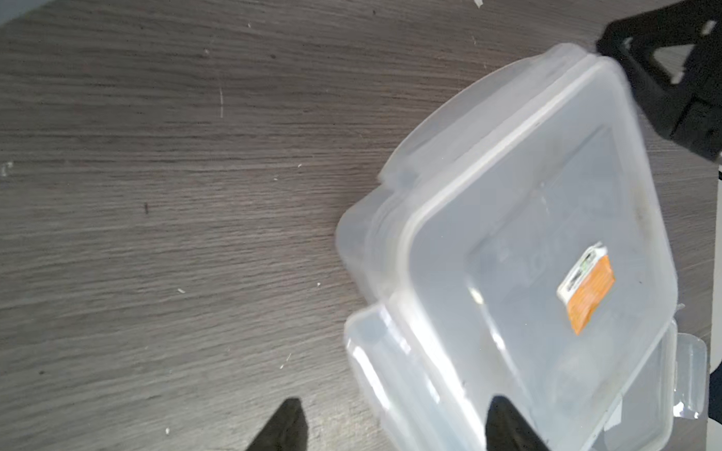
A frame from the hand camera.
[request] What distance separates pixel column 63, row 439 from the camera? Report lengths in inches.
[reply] 6.2
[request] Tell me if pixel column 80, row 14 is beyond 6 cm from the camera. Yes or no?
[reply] Yes
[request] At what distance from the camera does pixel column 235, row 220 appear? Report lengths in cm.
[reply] 17.9
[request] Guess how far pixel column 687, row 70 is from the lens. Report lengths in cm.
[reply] 14.3
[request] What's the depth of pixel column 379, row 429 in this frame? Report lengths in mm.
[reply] 220
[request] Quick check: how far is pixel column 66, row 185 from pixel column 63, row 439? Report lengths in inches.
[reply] 3.9
